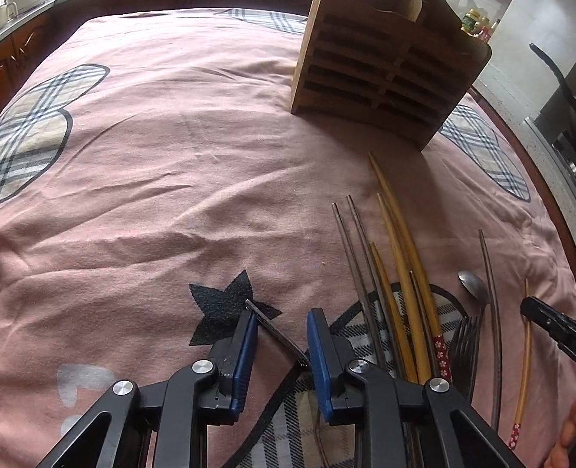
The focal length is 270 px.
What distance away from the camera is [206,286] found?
124 mm

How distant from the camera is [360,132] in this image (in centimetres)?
22.3

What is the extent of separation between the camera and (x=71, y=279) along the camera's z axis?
0.10 meters

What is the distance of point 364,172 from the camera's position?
0.20m

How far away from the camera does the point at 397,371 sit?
0.13m

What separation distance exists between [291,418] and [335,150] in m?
0.18

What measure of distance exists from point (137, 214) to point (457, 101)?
26.9cm

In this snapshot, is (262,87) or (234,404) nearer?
(234,404)

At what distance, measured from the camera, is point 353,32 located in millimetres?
151

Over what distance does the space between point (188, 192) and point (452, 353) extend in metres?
0.20

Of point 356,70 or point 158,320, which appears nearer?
point 158,320

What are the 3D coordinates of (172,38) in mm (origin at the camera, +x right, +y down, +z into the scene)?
(-151, -268, 265)

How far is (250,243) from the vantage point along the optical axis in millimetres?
142

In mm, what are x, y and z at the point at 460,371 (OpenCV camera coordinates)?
(116, 89, 134)

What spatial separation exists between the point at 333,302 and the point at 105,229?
131 millimetres

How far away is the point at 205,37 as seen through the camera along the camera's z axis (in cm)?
27.7

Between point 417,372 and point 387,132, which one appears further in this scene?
point 387,132
